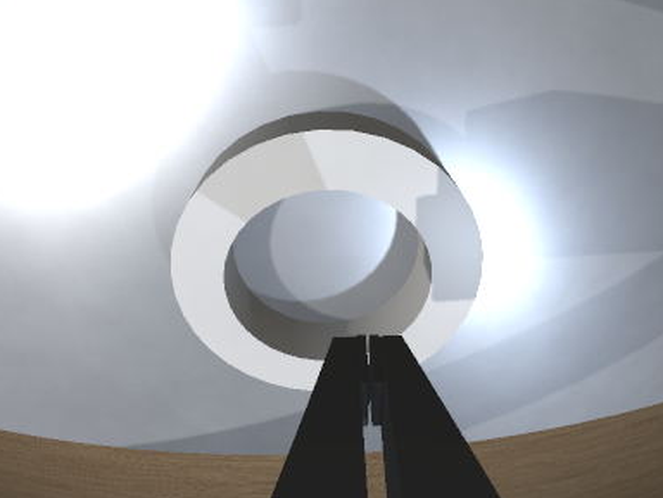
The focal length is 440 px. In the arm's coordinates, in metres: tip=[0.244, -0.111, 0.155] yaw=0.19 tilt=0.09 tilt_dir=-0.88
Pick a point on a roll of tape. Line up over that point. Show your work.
Roll of tape: pixel (308, 166)
Going straight down, the gripper lands at: (350, 241)
Error right in the picture: about -0.014 m
Error up in the picture: about 0.041 m
Picture right, in the arm's axes = (cos(yaw), sin(yaw)) = (cos(0.19), sin(0.19)) = (0.982, 0.189)
Picture up, in the arm's axes = (-sin(yaw), cos(yaw)) = (-0.189, 0.982)
Move = error right * picture right + error up * picture up = -0.014 * (0.982, 0.189) + 0.041 * (-0.189, 0.982) = (-0.021, 0.038) m
New position = tip + move = (0.244, -0.111) + (-0.021, 0.038) = (0.223, -0.073) m
Length of the move = sqrt((-0.021)^2 + 0.038^2) = 0.043 m
Lined up before moving (within 0.02 m)? 0.043 >= 0.02, so no
